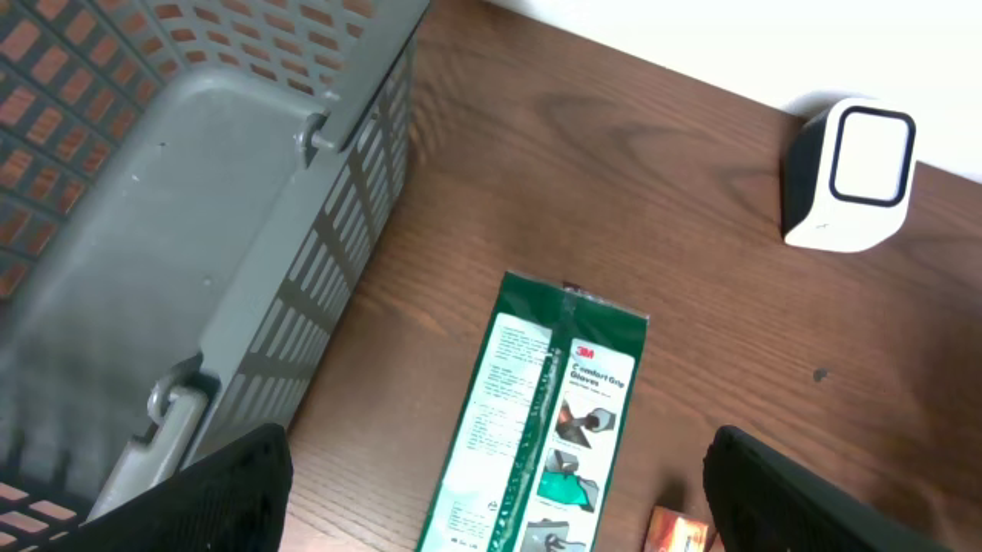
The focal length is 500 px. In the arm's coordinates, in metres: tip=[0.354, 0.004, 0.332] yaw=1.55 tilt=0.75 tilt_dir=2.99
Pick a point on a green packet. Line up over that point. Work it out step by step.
Green packet: at (523, 488)
Spot straight below the gripper: (445, 427)
Offset right in the image: about 0.064 m
Offset up in the image: about -0.047 m
Image right, in the arm's axes = (cos(yaw), sin(yaw)) = (cos(1.55), sin(1.55)) = (0.021, 1.000)
Image up, in the arm's axes = (-sin(yaw), cos(yaw)) = (-1.000, 0.021)
Move = offset right * image right + offset up * image up = 0.064 * (0.021, 1.000) + (-0.047) * (-1.000, 0.021) = (0.048, 0.063) m
Target = tip + move = (0.354, 0.004) + (0.048, 0.063) = (0.402, 0.067) m
Distance to move = sqrt(0.048^2 + 0.063^2) = 0.079 m
Lined up already (within 0.02 m)? 0.079 >= 0.02, so no
